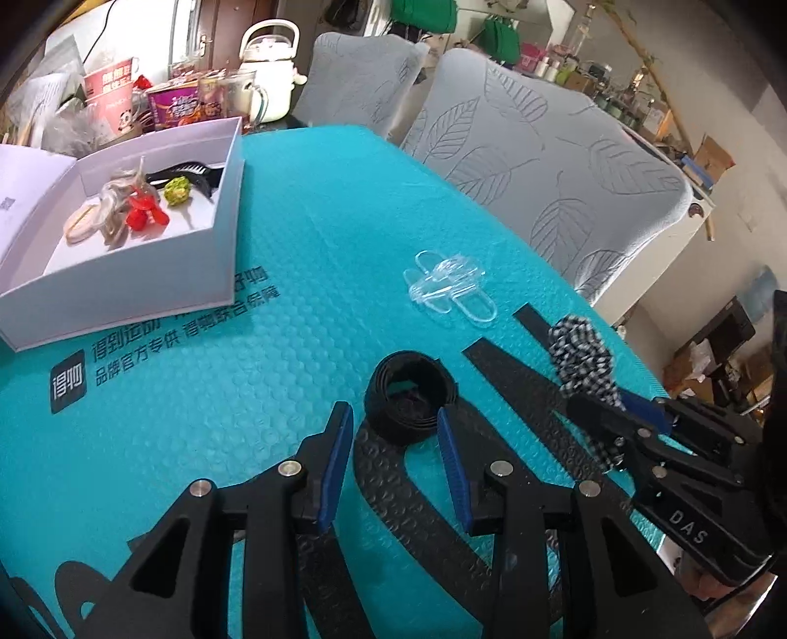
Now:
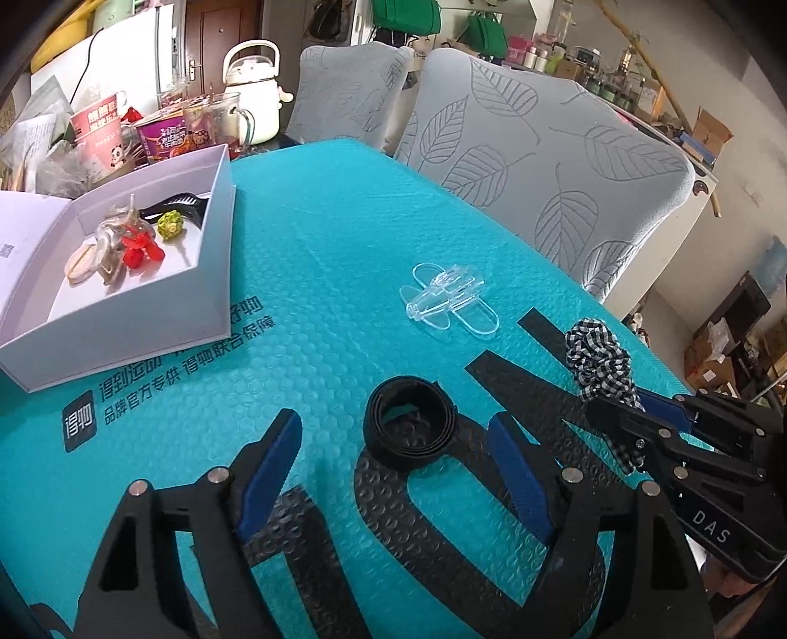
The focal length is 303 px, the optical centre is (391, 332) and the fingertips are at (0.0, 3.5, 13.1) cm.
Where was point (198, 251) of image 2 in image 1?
[213, 215]
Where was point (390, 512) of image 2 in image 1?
[387, 485]
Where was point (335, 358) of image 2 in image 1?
[338, 331]
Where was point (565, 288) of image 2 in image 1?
[559, 288]
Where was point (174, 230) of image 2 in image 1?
[182, 196]
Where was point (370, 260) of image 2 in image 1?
[374, 242]
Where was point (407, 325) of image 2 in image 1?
[409, 306]
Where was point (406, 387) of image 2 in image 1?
[410, 362]
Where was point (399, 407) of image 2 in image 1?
[399, 382]
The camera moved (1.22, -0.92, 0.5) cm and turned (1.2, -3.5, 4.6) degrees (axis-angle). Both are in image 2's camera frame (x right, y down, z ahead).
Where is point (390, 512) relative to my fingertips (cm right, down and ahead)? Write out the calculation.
In image 1: (387, 485)
Lens distortion: large, but it mostly cancels out here
Without the rotation = (387, 485) rotated by (-1.2, 3.5, -4.6) degrees = (418, 492)
Shift in x = 418 - 390 = 28 px
Pixels from centre = 418 - 391 = 27 px
Depth = (focal length * move right - pixels from centre * move ahead) / shift = (303 * 1.22 - 27 * 0.5) / 28 = (369.66 - 13.5) / 28 = 356.16 / 28 = 12.7 cm
Right of the camera ≈ -0.1 cm
Down from the camera ≈ 8.6 cm
Offset = (right, down, depth) - fingertips = (-0.1, 8.6, 12.7) - (0.0, 3.5, 13.1) = (-0.1, 5.1, -0.4) cm
Would the fingertips close on that exact spot? no
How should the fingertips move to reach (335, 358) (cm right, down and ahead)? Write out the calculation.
In image 1: (338, 331)
Lens distortion: small
Without the rotation = (338, 331) rotated by (-1.2, 3.5, -4.6) degrees = (357, 341)
Shift in x = 357 - 335 = 22 px
Pixels from centre = 357 - 391 = -34 px
Depth = (focal length * move right - pixels from centre * move ahead) / shift = (303 * 1.22 - (-34) * 0.5) / 22 = (369.66 - (-17)) / 22 = 386.66 / 22 = 17.6 cm
Right of the camera = (x - centre x) * depth / focal length = (335 - 391) * 17.6 / 303 = -3.3 cm
Down from the camera = (y - centre y) * depth / focal length = (358 - 332) * 17.6 / 303 = 1.5 cm
Offset = (right, down, depth) - fingertips = (-3.3, 1.5, 17.6) - (0.0, 3.5, 13.1) = (-3.3, -2.0, 4.5) cm
Would the fingertips close on that exact spot? no
